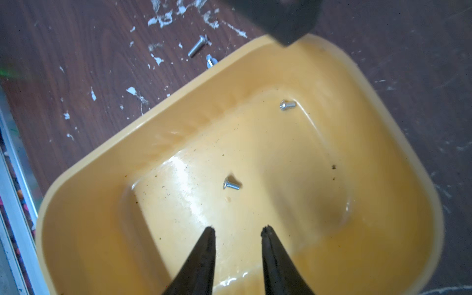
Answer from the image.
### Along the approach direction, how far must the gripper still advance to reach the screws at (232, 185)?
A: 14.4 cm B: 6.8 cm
B

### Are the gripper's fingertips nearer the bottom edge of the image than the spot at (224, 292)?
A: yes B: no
B

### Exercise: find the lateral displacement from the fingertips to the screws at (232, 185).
Left by 0.5 cm

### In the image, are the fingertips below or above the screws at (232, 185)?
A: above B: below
B

